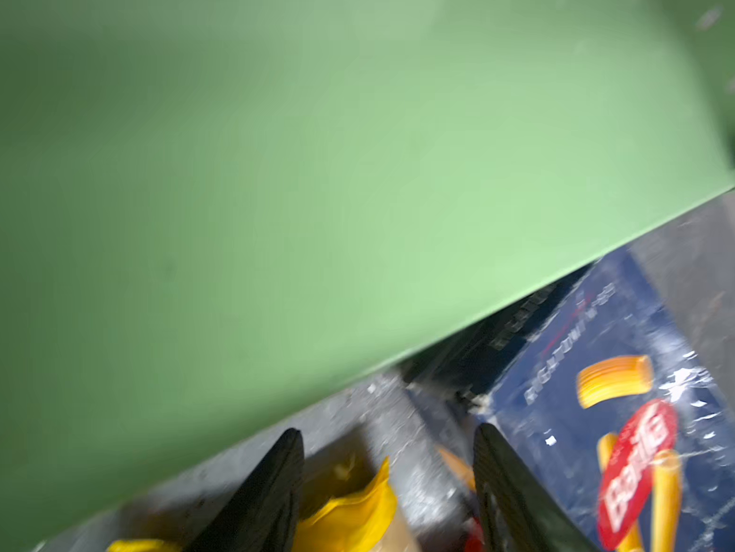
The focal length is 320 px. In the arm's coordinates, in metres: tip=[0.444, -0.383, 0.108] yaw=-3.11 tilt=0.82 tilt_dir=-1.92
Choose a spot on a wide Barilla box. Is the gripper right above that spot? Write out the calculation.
Wide Barilla box: at (605, 403)
Spot straight below the gripper: (324, 408)
Gap right in the image ≈ 0.135 m
Gap up in the image ≈ 0.003 m
Image right, in the arm's axes = (cos(yaw), sin(yaw)) = (cos(-3.11), sin(-3.11)) = (-1.000, -0.032)
Image up, in the arm's axes = (-sin(yaw), cos(yaw)) = (0.032, -1.000)
Move = gap right · image right + gap up · image up = 0.135 · (-1.000, -0.032) + 0.003 · (0.032, -1.000) = (-0.135, -0.007) m
New position = tip + move = (0.444, -0.383) + (-0.135, -0.007) = (0.309, -0.390) m
Distance to move = √((-0.135)² + (-0.007)²) = 0.135 m
Lined up (within 0.02 m)? 0.135 ≥ 0.02, so no
